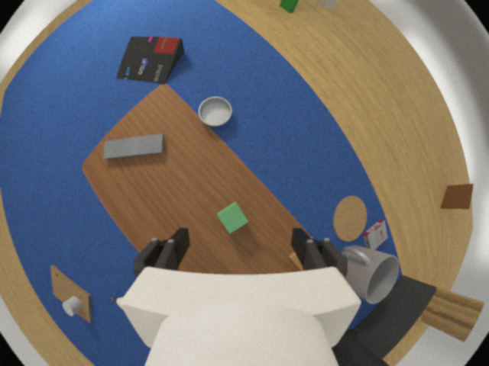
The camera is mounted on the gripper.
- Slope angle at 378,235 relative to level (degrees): 0
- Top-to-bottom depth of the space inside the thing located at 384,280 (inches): 4.1
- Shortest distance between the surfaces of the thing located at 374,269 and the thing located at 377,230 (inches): 0.4
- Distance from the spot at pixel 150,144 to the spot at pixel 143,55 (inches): 8.6
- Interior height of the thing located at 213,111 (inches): 0.5
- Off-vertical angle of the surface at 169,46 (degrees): 67
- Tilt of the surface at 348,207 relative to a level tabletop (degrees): 0
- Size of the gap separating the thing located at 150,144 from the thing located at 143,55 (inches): 4.5
